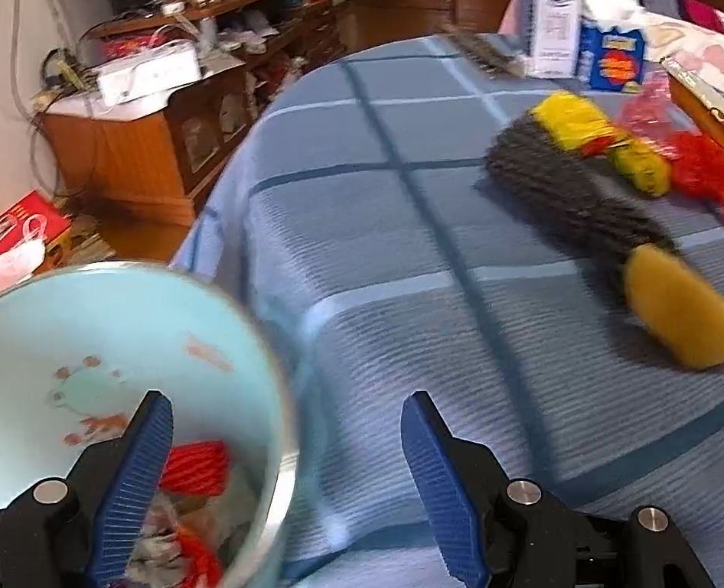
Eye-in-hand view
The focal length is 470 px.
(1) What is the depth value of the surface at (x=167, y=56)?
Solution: around 93.9 centimetres
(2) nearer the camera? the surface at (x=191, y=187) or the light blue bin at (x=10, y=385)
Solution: the light blue bin at (x=10, y=385)
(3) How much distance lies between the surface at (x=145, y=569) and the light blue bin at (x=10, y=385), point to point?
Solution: around 14.7 centimetres
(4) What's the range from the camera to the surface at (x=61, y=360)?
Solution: around 26.1 centimetres
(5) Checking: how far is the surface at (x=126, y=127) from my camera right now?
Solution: around 104.3 centimetres
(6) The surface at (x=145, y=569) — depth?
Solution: around 23.9 centimetres
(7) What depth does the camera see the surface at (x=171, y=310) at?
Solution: around 24.1 centimetres
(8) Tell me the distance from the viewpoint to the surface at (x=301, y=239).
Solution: around 22.7 centimetres
